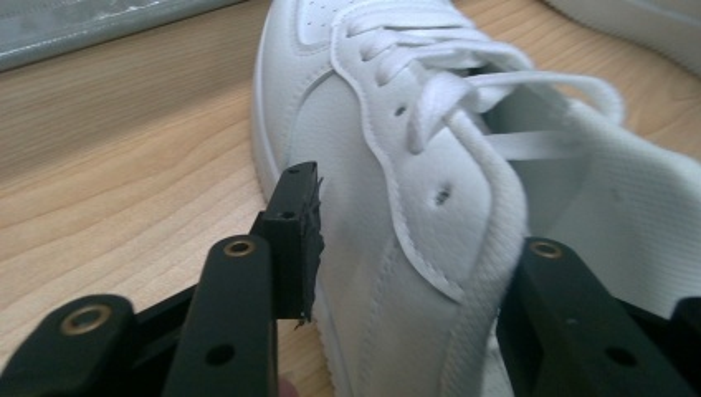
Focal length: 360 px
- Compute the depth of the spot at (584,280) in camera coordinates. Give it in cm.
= 6.5
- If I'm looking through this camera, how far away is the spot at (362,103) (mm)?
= 104
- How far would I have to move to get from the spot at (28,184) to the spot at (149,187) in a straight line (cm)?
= 4.6
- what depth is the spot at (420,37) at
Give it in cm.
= 10.6
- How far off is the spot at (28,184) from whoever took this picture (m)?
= 0.147
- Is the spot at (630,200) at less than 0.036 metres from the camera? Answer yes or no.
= no
